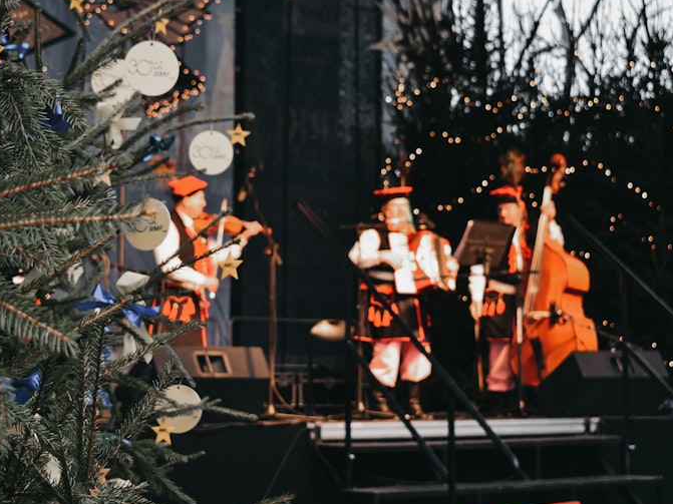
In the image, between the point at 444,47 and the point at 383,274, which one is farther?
the point at 444,47

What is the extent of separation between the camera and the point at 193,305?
7.08 metres

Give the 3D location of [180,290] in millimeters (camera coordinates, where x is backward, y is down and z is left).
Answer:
(-1738, 59, 244)

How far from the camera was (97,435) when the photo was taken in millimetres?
1479

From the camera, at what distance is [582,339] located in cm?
778

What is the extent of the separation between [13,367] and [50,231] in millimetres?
304

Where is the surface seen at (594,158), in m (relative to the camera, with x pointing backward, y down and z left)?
(-9.77, -0.81, -2.24)

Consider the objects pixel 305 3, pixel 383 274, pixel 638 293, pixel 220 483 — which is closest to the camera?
pixel 220 483

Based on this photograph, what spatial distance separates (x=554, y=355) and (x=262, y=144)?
4060 millimetres

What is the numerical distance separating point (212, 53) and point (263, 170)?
3.93 feet

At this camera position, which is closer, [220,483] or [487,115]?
[220,483]

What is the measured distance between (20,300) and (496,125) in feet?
32.5

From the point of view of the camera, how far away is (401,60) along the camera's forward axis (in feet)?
37.2

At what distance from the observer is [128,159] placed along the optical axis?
139 cm

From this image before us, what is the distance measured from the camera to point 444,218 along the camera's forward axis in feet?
35.2

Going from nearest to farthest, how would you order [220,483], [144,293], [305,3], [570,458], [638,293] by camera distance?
1. [144,293]
2. [220,483]
3. [570,458]
4. [638,293]
5. [305,3]

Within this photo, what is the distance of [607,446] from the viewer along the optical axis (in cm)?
646

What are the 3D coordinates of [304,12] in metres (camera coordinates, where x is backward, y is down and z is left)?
(-11.10, -2.37, 0.32)

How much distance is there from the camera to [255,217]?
10411mm

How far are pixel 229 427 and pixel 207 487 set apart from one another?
31cm

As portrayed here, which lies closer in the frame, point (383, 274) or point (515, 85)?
point (383, 274)

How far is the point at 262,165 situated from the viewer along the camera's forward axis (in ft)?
35.2

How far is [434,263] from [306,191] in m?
3.18
